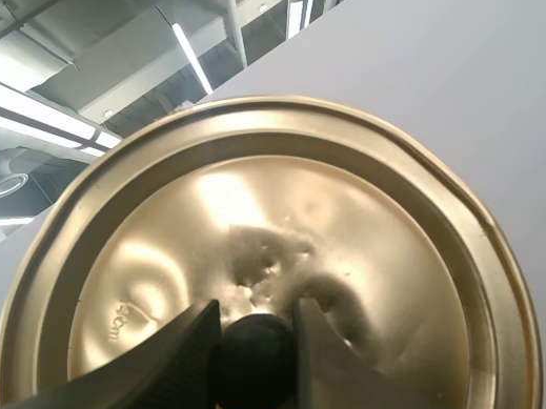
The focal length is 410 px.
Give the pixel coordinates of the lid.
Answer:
(274, 217)

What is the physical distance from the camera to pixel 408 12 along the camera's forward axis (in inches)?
15.08

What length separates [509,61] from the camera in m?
0.378

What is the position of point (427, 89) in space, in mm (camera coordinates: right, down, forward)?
(146, -108, 376)

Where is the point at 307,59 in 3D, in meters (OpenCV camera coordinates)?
(0.033, -0.135, 0.381)

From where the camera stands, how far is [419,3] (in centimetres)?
38.4

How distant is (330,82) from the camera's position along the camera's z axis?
378mm

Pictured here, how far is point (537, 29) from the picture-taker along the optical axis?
14.97 inches

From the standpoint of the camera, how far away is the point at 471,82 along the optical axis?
0.377m

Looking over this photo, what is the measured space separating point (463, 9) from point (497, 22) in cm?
3.5

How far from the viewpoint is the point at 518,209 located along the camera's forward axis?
33.9 cm

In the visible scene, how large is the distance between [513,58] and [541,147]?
3.72 inches

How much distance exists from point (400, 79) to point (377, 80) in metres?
0.022

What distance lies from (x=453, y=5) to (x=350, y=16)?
0.099 m

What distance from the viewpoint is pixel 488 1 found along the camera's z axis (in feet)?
1.253
